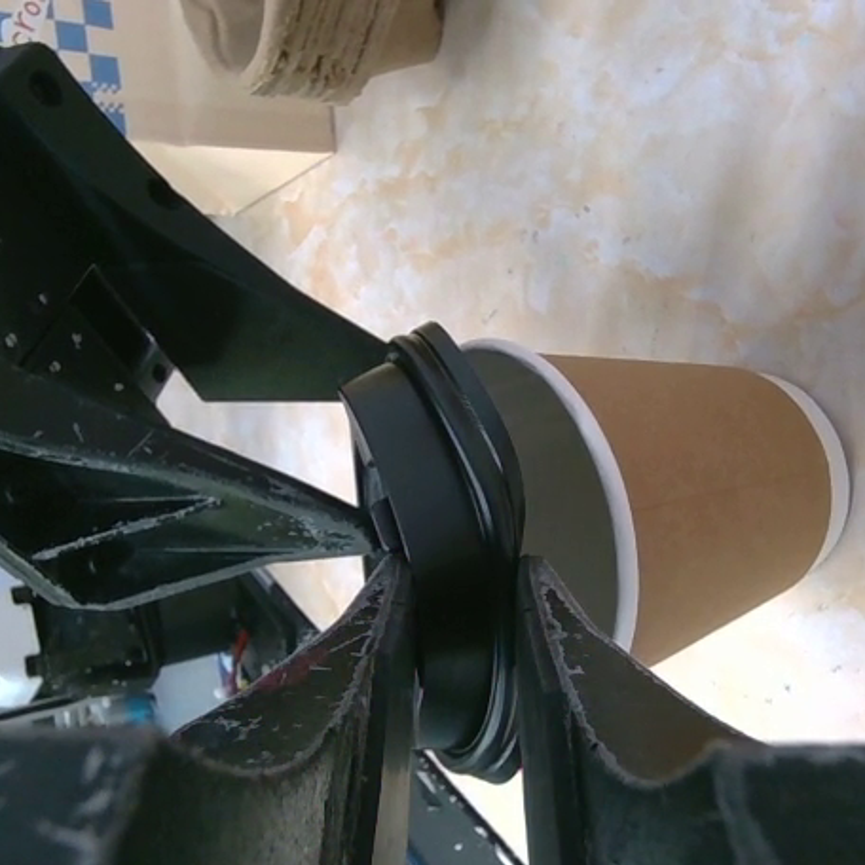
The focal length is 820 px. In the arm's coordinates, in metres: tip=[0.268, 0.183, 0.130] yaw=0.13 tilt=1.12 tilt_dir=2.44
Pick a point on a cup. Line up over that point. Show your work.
Cup: pixel (685, 473)
Going straight down, the gripper lands at: (820, 506)
Gap right in the picture ≈ 0.008 m (measured in the arm's xy plane; from this camera angle, the point appears left of the landing spot)
Gap up in the picture ≈ 0.015 m
Picture right, in the arm's axes = (cos(yaw), sin(yaw)) = (cos(0.13), sin(0.13)) = (0.992, 0.130)
Picture up, in the arm's axes = (-sin(yaw), cos(yaw)) = (-0.130, 0.992)
Move = gap right × picture right + gap up × picture up = 0.008 × (0.992, 0.130) + 0.015 × (-0.130, 0.992) = (0.006, 0.016) m
Goal = tip + move = (0.268, 0.183) + (0.006, 0.016) = (0.274, 0.199) m
Length of the move = √(0.006² + 0.016²) = 0.017 m
Lined up already (within 0.02 m)? 0.017 < 0.02, so yes
